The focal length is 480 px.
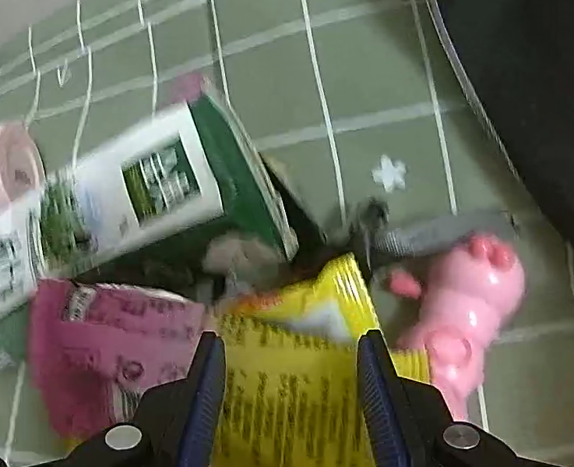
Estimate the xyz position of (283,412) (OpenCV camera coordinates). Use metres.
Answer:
(-0.001, 0.051, 0.132)

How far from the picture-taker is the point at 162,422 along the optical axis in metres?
0.08

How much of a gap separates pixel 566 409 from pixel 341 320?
0.10 metres

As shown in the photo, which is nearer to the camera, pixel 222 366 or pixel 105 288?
pixel 222 366

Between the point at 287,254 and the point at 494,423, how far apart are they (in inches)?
3.90

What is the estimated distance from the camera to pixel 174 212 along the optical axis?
0.519 ft

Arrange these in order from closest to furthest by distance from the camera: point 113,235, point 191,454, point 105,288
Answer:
point 191,454, point 105,288, point 113,235

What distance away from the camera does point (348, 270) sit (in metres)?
0.15

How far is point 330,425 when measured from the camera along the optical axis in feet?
0.43

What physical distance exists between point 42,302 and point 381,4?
17.6cm

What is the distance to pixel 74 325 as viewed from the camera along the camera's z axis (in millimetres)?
132

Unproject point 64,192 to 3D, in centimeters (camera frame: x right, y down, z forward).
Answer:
(-8.7, -1.6, 17.3)

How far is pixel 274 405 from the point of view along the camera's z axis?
0.13 meters

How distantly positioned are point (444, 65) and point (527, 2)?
0.04m

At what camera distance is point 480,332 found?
15.7 cm

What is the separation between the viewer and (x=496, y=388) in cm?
16.2

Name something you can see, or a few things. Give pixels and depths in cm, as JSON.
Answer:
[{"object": "green bedsheet", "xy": [274, 62], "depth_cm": 21.1}, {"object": "pink toy", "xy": [469, 304], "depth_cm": 15.9}, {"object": "yellow wrapper", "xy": [290, 405], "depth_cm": 13.3}, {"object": "green checked sheet", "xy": [258, 15], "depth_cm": 21.2}]

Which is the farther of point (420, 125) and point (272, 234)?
point (420, 125)
